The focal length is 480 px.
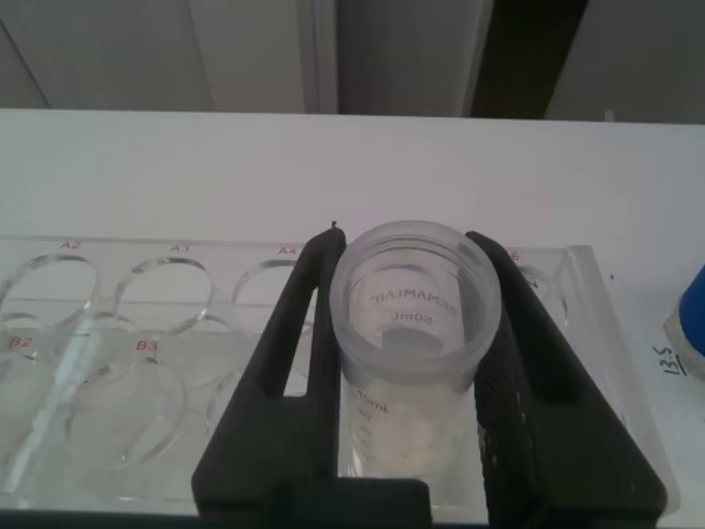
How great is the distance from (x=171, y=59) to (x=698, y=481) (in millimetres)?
1085

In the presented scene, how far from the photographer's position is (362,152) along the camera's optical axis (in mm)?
283

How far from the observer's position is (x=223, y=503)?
6.3cm

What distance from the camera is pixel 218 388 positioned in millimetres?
191

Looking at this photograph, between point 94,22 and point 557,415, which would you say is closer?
point 557,415

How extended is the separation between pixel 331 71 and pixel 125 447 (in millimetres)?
712

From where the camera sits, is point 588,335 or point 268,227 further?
point 268,227

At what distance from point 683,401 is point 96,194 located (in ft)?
0.987

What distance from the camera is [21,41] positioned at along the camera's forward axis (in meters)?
1.017

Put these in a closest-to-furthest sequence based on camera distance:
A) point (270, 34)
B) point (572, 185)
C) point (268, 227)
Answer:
1. point (268, 227)
2. point (572, 185)
3. point (270, 34)

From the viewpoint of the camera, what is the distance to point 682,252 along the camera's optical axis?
0.801 ft

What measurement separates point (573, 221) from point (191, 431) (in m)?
0.214

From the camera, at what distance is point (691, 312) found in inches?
8.29

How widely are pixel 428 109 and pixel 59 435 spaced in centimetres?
93.2

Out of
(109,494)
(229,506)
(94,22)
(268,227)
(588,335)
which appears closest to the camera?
(229,506)

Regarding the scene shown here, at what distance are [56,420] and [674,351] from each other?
0.261 meters

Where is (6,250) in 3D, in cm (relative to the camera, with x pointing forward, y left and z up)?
(23.5, 17.0, 0.7)

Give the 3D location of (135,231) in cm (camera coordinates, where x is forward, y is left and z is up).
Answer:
(24.4, 11.0, 1.7)

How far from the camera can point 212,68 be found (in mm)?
953

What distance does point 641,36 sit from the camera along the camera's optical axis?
1096 mm

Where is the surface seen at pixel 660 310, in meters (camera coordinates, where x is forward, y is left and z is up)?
(0.222, -0.146, -0.022)

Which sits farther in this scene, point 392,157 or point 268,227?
point 392,157

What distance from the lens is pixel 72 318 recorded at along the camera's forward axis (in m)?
0.209
